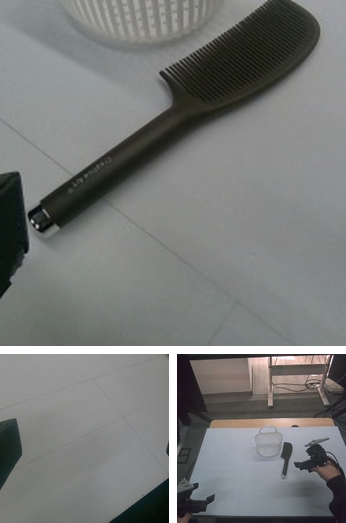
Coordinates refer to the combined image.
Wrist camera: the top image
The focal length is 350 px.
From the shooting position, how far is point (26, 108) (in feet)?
0.75

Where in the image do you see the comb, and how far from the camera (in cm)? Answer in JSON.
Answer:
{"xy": [187, 101], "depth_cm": 20.7}

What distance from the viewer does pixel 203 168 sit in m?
0.20

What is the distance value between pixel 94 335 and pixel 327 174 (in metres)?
0.15

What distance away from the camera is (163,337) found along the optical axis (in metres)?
0.18

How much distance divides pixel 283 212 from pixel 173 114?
3.22 inches

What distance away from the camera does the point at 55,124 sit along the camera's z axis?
8.75 inches

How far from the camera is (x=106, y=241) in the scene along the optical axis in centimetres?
19.5

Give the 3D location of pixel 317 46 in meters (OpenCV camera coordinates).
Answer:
(0.093, -0.082, 0.228)

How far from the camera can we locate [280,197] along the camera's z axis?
0.20 metres

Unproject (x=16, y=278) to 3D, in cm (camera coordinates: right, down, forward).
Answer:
(-8.5, 5.8, 19.1)

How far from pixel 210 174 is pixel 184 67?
2.78 inches

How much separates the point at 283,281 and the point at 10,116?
19.2 cm

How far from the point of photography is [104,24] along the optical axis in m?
0.22

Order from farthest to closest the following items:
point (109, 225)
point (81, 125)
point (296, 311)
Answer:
point (81, 125) > point (109, 225) > point (296, 311)

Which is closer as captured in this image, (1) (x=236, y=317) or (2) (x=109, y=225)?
(1) (x=236, y=317)

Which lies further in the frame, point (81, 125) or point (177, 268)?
point (81, 125)

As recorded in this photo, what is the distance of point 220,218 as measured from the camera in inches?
7.67
